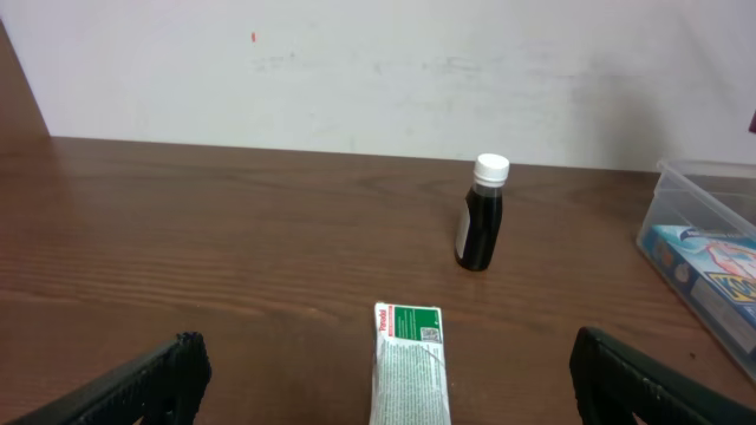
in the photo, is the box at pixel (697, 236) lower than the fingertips no
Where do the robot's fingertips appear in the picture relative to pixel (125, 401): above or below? above
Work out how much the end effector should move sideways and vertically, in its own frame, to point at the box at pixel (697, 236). 12.1 inches right and 4.4 inches down
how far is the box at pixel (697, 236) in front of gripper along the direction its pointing around 9.9 inches
